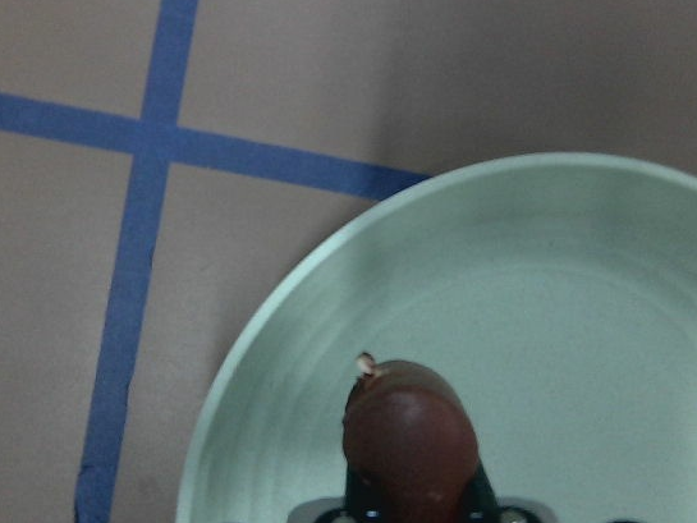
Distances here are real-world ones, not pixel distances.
The segment joining the spot at (x=610, y=147) and the spot at (x=467, y=279) has a length of 6 centimetres.
The spot at (x=339, y=418) lies at roughly 17 centimetres from the camera.
In camera coordinates, the spot at (x=467, y=279) has a depth of 17 centimetres.
The camera sees the spot at (x=394, y=39) at a depth of 17 centimetres.
